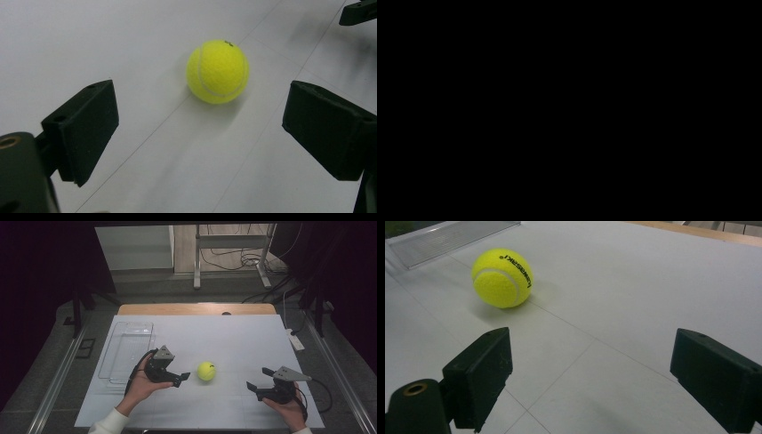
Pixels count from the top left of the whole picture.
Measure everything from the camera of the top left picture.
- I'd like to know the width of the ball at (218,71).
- About 2.5 inches.
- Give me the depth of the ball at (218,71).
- 7.0 inches from the camera.
